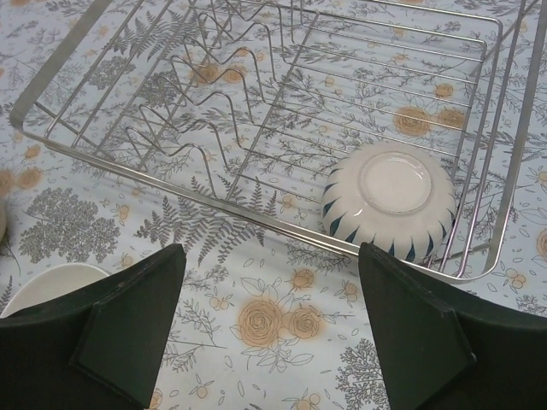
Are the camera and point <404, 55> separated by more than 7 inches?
Yes
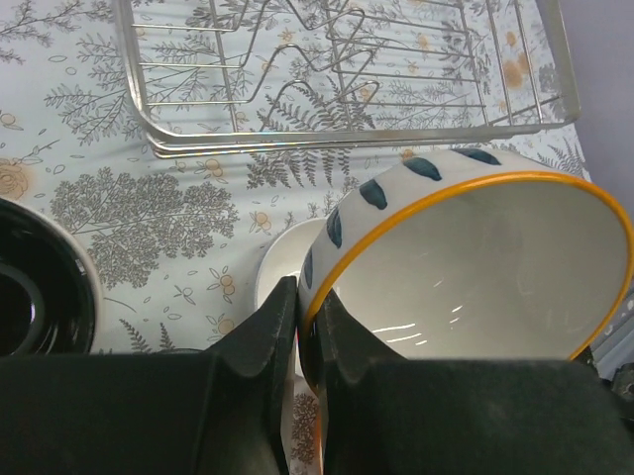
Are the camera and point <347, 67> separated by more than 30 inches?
No
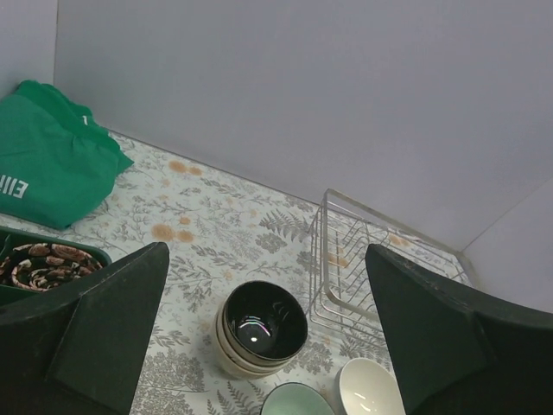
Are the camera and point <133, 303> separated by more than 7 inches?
No
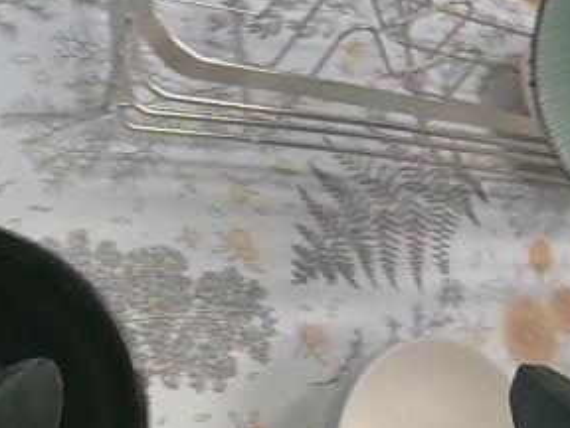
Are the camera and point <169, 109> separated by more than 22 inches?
No
